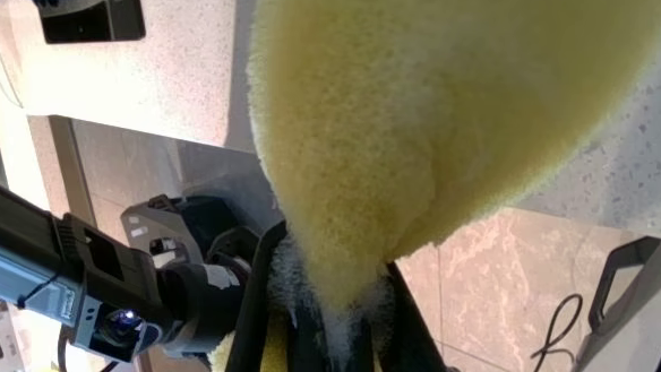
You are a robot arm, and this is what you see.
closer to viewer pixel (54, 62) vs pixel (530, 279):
Pixel (54, 62).
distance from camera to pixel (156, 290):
63 cm.
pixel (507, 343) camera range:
161 cm.
